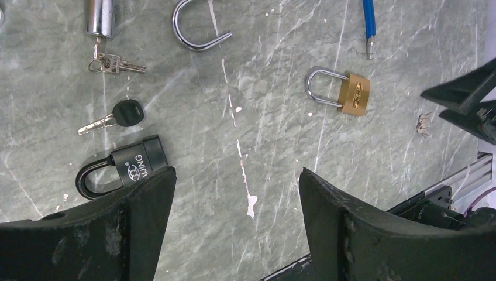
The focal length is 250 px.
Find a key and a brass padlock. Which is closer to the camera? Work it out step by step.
Key: at (114, 65), depth ~ 24.8 cm
Brass padlock: at (350, 105), depth ~ 37.5 cm
Depths: 24.8 < 37.5
Closer: key
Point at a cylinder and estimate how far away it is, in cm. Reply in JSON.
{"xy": [99, 16], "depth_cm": 22.1}
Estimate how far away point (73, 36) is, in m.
0.233
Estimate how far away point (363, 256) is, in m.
0.067
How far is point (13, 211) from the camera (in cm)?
23.5
